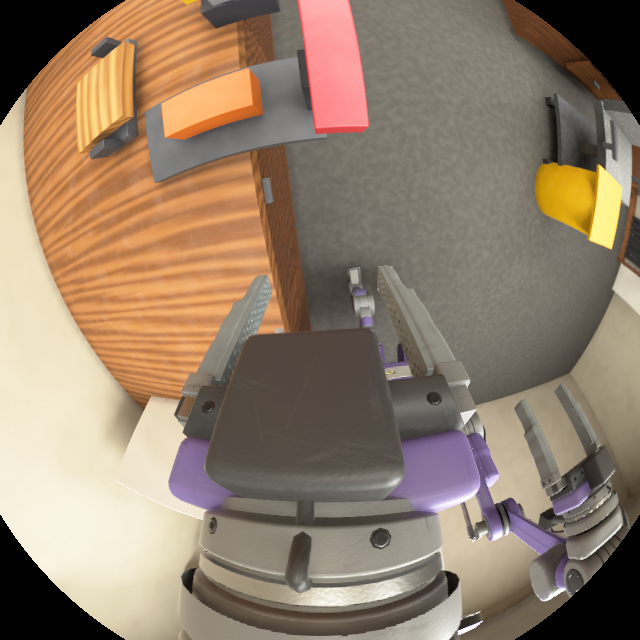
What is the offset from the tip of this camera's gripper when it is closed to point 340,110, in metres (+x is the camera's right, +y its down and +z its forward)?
(0.015, -0.146, -0.034)

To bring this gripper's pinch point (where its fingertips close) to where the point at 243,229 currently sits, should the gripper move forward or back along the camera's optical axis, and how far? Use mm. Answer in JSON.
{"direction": "forward", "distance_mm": 210}

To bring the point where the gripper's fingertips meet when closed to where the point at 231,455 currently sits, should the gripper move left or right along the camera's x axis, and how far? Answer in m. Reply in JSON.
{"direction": "left", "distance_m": 0.016}

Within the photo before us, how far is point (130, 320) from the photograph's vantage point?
20.02 inches

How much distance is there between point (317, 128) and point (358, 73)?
6.9 centimetres

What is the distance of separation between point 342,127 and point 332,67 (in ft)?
0.210

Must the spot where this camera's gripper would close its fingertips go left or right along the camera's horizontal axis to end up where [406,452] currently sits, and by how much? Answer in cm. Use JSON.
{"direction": "right", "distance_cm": 1.8}

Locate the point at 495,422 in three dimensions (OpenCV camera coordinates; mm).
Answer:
(2298, 1342, 2110)

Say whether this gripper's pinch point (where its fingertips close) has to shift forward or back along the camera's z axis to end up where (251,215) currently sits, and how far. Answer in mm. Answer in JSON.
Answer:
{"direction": "forward", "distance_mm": 195}

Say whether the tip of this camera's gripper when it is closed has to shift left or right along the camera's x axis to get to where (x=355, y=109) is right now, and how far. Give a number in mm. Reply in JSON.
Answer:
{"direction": "right", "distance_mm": 28}

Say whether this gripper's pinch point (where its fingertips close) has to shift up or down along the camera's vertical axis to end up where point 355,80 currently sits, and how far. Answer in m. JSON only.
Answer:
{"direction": "up", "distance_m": 0.173}

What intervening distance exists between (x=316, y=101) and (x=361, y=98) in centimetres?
3.9

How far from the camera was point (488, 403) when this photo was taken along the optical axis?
7.746 ft

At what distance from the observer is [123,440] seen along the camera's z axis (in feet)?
2.209

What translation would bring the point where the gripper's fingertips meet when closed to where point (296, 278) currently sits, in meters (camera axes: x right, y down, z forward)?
(-0.119, -0.175, 0.935)

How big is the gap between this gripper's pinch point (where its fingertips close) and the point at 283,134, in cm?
27.4

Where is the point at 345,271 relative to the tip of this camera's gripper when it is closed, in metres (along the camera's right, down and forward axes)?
(0.155, -0.269, 1.200)

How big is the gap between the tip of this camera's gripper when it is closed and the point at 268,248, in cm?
28.9

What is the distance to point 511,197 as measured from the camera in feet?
3.150

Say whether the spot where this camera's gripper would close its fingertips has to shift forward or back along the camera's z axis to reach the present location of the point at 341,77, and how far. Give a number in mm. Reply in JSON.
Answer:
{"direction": "back", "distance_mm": 55}
